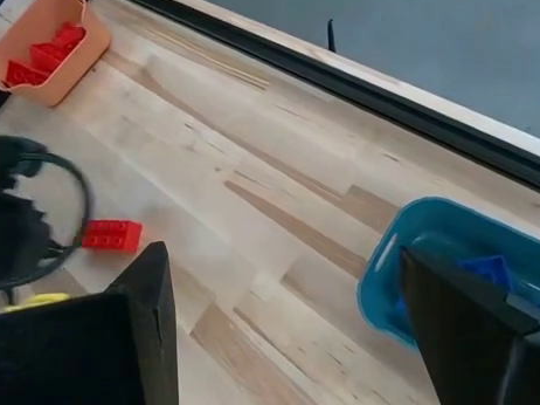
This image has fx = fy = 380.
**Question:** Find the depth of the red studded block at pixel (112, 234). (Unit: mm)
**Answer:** 398 millimetres from the camera.

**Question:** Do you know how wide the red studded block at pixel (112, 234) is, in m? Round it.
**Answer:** Somewhere near 0.03 metres.

